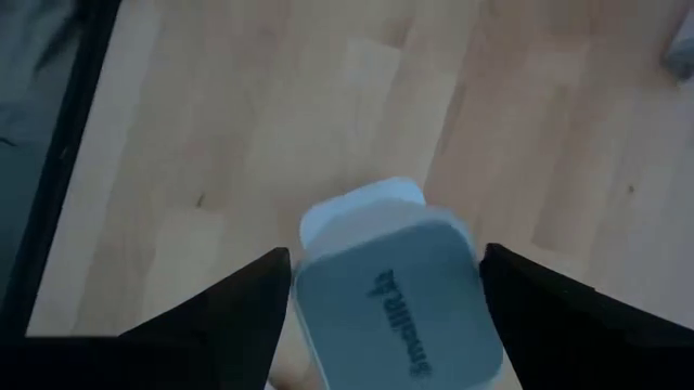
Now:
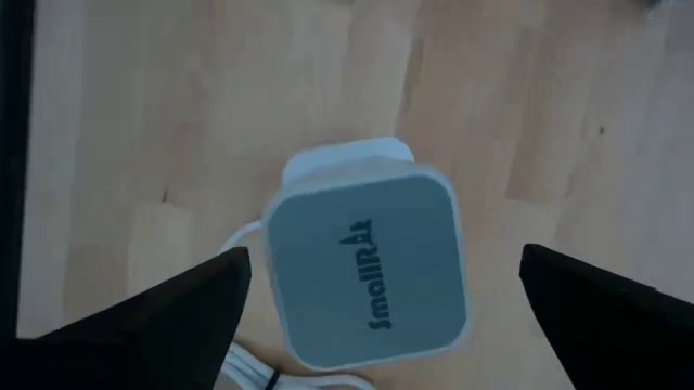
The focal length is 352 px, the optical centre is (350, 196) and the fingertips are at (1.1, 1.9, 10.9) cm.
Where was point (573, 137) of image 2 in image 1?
[602, 193]
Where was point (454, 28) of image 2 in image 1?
[496, 79]
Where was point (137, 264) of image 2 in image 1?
[160, 270]
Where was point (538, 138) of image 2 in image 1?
[567, 191]
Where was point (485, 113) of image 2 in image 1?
[516, 161]
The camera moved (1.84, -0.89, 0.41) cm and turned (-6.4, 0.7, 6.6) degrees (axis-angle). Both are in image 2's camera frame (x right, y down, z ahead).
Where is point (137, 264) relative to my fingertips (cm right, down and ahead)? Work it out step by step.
In image 1: (160, 270)
Lens distortion: small
Corrected for the turn = (160, 270) rotated by (6.4, -0.7, -6.6) degrees = (166, 251)
Shift in x = 166 - 137 = 29 px
Pixels from centre = 166 - 350 = -184 px
Depth = (focal length * move right - pixels from centre * move ahead) / shift = (352 * 1.84 - (-184) * 0.41) / 29 = (647.68 - (-75.44)) / 29 = 723.12 / 29 = 24.9 cm
Right of the camera: about -15.2 cm
Down from the camera: about 4.9 cm
From the fingertips = (right, down, depth) - fingertips = (-15.2, 4.9, 24.9) - (1.1, 1.9, 10.9) = (-16.3, 3.0, 14.0) cm
Between the fingers? no
